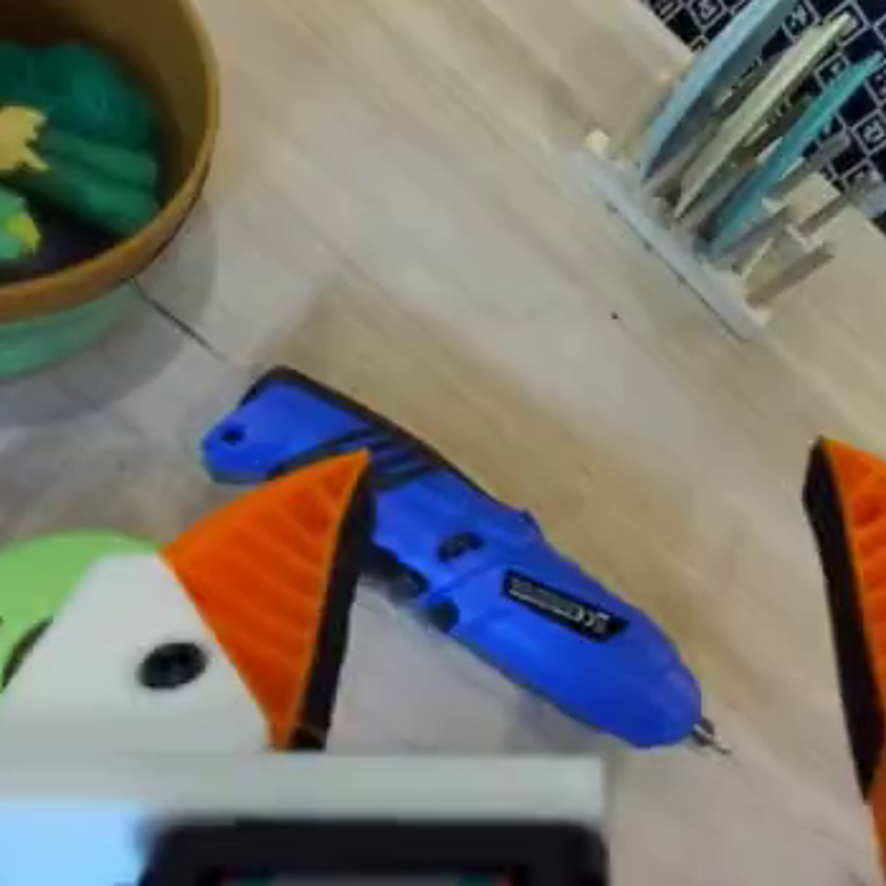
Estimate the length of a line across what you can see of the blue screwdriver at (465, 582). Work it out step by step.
True span: about 5.0 cm
Edge pixels: (435, 626), (515, 509)
Apparent span = sqrt((515 - 435)^2 + (626 - 509)^2) = 142 px
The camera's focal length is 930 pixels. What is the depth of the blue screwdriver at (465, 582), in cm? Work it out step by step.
Depth = focal length * true span / apparent span = 930 * 5.0 / 142 = 32.7 cm
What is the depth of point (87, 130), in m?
0.27
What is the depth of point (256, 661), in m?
0.12
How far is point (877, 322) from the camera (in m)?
0.53
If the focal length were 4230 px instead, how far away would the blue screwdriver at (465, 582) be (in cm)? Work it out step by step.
Depth = focal length * true span / apparent span = 4230 * 5.0 / 142 = 148.9 cm
